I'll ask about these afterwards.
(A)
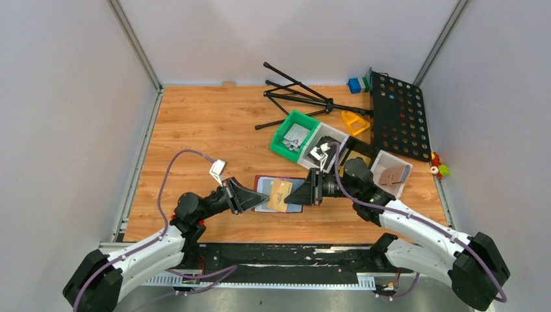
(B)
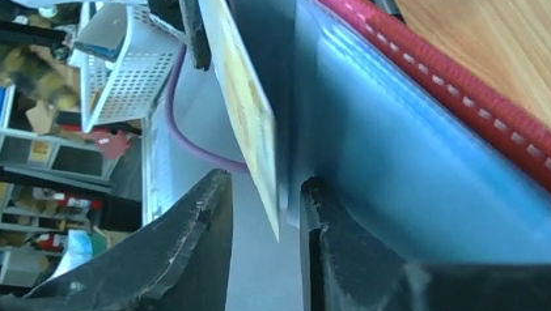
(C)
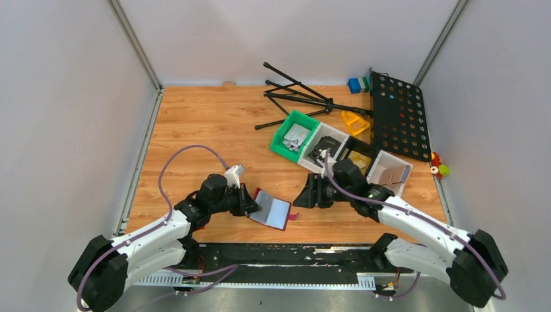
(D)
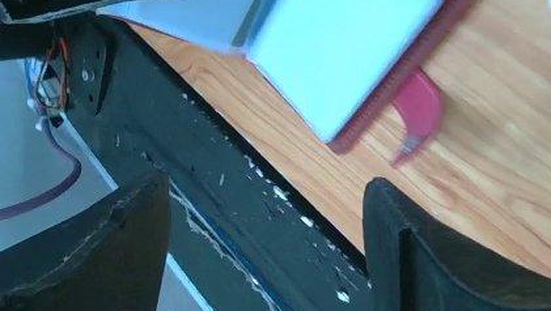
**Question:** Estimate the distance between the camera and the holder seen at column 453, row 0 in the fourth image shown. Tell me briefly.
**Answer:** I'd estimate 0.208 m.

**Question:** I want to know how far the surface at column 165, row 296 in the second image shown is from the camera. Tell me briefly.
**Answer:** 0.078 m.

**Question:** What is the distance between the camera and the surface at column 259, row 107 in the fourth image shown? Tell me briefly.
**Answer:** 0.311 m, roughly.

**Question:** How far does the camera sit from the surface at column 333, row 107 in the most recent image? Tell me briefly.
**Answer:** 0.256 m from the camera.

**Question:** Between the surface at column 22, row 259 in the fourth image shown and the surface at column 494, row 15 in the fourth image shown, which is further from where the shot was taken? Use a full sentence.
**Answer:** The surface at column 494, row 15 in the fourth image shown is further away.

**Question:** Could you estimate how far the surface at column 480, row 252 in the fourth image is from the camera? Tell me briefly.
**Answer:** Looks like 0.090 m.

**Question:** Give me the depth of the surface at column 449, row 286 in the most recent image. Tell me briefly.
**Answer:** Roughly 0.074 m.

